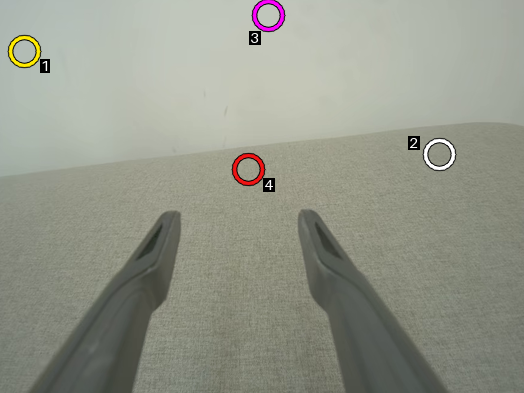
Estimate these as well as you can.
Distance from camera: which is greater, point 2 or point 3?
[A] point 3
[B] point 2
A
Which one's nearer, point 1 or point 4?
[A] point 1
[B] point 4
B
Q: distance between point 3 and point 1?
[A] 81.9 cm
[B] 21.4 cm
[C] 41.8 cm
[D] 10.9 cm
C
